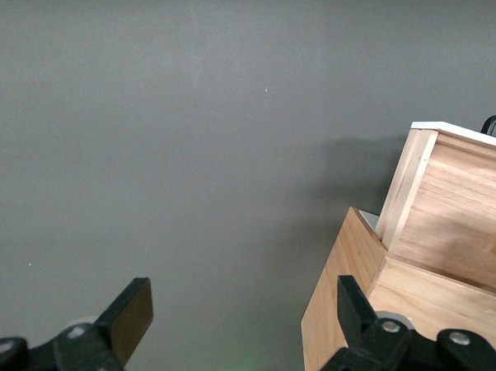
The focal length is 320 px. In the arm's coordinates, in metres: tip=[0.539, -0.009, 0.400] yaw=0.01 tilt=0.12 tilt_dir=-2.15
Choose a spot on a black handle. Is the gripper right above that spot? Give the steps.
Black handle: at (491, 122)
Going straight down, the gripper lands at: (275, 168)
Gap right in the image ~ 0.272 m
Gap up in the image ~ 0.081 m
Image right, in the arm's axes = (cos(yaw), sin(yaw)) = (cos(0.01), sin(0.01)) = (1.000, 0.010)
Image up, in the arm's axes = (-sin(yaw), cos(yaw)) = (-0.010, 1.000)
Move = gap right * image right + gap up * image up = 0.272 * (1.000, 0.010) + 0.081 * (-0.010, 1.000) = (0.271, 0.084) m
Goal = tip + move = (0.539, -0.009) + (0.271, 0.084) = (0.810, 0.075) m
Distance to move = sqrt(0.271**2 + 0.084**2) = 0.284 m
Lined up (within 0.02 m)? 0.284 >= 0.02, so no
